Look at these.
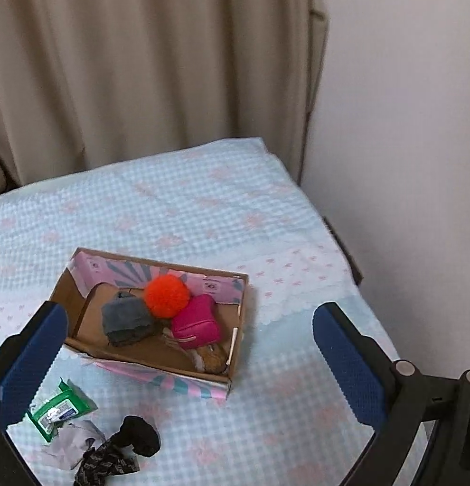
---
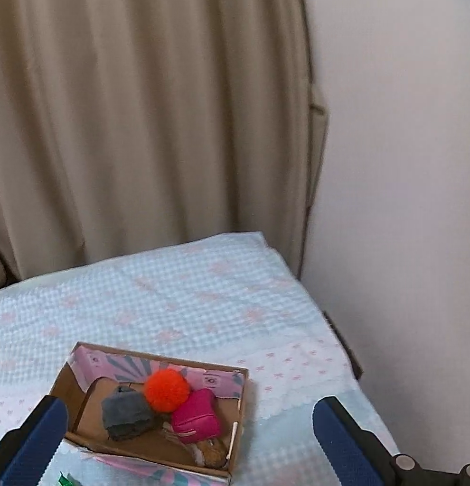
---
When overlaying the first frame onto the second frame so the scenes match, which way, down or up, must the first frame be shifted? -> down
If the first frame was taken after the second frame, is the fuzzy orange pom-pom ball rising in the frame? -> yes
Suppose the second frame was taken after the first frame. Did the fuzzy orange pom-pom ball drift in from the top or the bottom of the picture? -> the top
